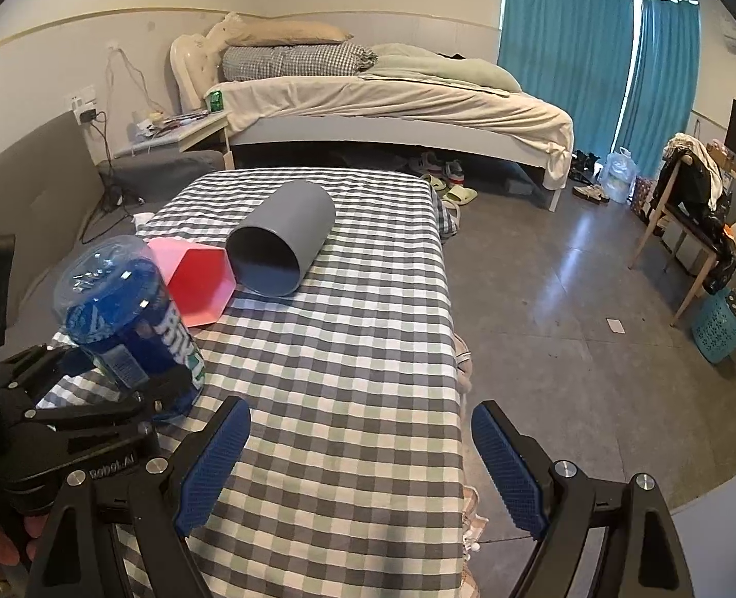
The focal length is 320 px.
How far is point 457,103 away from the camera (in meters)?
1.30

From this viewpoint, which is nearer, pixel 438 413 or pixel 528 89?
pixel 438 413

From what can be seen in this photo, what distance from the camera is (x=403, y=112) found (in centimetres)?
134.8

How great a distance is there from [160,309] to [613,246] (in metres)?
2.01

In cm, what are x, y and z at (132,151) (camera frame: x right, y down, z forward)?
(-98.9, -64.3, 95.9)

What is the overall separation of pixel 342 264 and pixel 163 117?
5.420 feet

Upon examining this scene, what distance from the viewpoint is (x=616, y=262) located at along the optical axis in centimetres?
128.9

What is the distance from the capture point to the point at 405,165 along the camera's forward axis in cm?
182.0

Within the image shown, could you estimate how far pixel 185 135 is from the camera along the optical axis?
999mm

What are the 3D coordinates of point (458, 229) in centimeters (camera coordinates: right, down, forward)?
(40.0, -30.7, 133.9)

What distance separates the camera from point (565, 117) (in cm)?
121.0

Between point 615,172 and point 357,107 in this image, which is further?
point 615,172

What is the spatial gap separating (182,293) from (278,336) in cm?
8.3

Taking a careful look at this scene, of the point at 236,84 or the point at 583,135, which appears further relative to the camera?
the point at 583,135

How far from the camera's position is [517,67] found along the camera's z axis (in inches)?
84.96

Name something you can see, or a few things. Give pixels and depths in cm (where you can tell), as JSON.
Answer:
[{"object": "bed", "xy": [387, 108], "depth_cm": 134.4}, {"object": "blue label", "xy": [126, 319], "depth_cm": 12.4}, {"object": "pink hexagonal cup", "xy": [198, 283], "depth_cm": 22.6}, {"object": "grey cup", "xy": [285, 236], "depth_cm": 22.7}, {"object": "grey sofa", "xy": [28, 200]}, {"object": "chair", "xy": [687, 215]}]

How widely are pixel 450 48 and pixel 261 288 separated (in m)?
3.02

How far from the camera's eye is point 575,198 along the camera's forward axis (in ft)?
5.98
